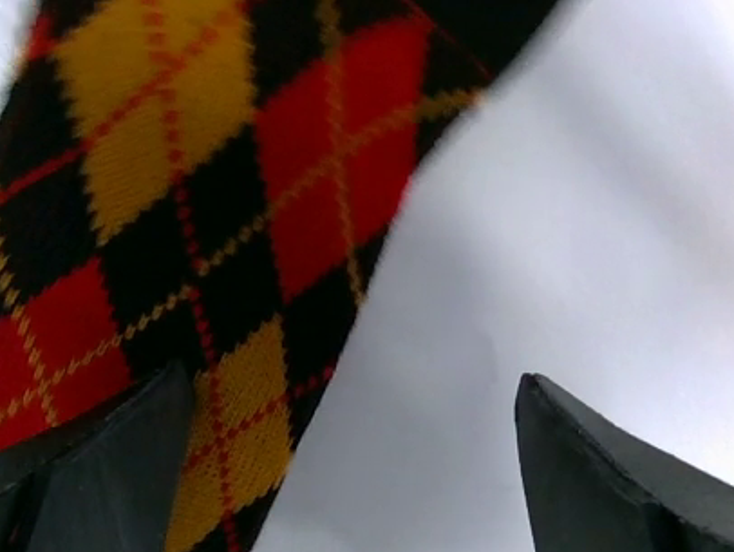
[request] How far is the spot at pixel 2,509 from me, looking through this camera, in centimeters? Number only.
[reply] 7.7
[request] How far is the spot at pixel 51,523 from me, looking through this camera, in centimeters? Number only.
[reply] 8.7
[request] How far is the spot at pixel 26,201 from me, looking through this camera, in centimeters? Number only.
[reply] 13.4
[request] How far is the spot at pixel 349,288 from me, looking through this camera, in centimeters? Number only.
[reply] 15.7
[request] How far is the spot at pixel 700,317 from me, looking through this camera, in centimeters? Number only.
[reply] 18.2
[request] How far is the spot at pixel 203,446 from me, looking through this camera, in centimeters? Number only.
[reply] 15.8
